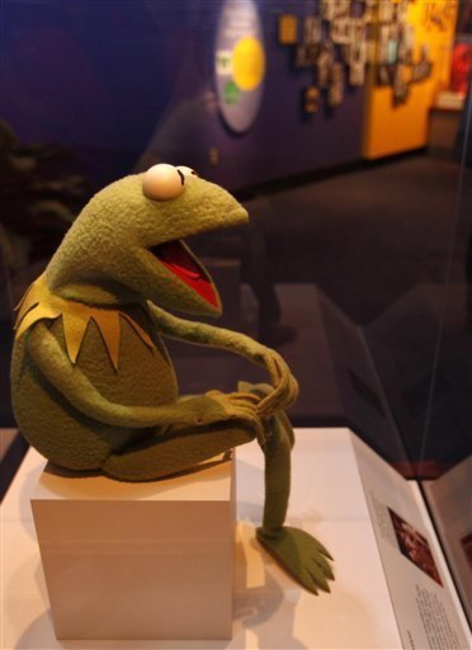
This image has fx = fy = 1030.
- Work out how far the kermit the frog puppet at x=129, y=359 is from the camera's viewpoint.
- approximately 106.1 cm
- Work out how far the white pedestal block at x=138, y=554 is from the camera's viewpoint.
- approximately 110.3 cm
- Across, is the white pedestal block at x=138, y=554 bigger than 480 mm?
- no
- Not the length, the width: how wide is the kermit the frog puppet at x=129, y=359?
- approximately 23.5 cm
